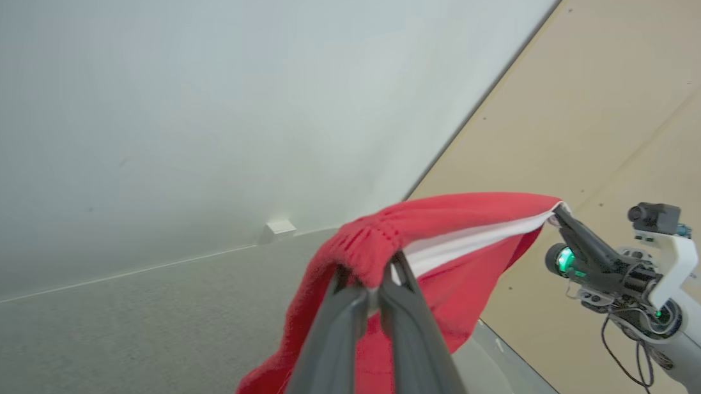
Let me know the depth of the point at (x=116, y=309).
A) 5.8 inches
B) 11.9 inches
B
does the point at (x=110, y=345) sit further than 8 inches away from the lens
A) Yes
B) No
A
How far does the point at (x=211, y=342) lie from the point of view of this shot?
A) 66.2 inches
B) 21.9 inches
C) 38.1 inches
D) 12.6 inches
D
